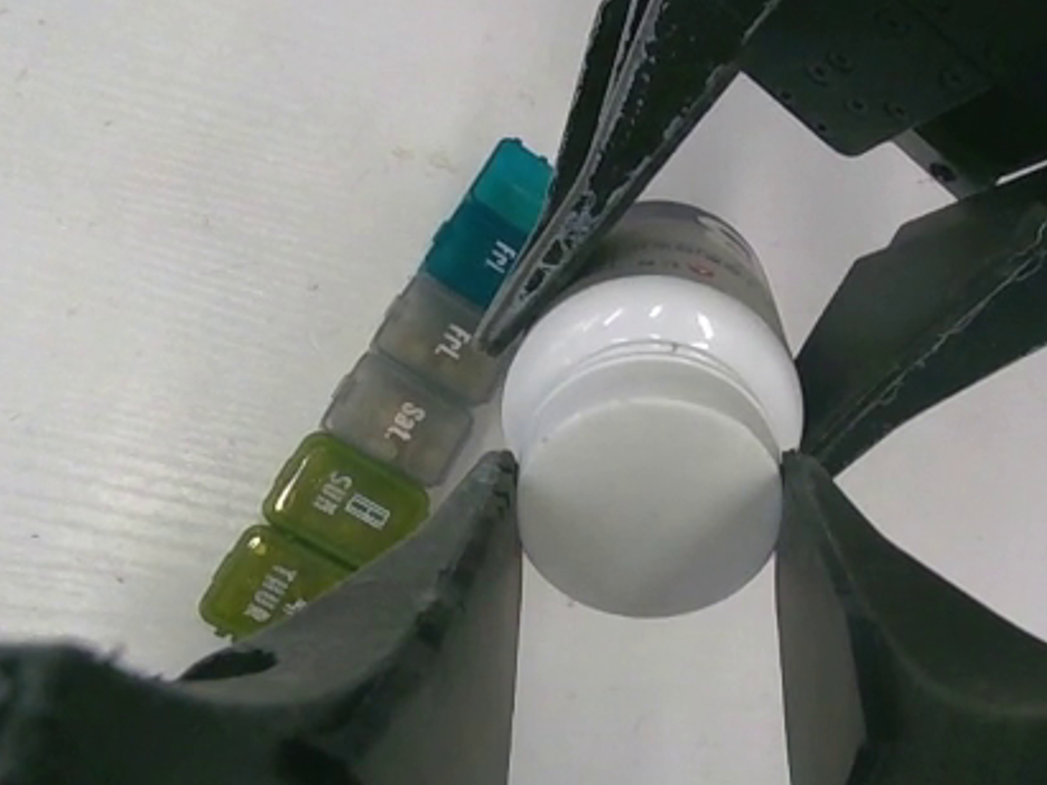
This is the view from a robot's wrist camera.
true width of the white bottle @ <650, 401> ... 0.048 metres.
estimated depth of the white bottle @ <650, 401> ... 0.133 metres.
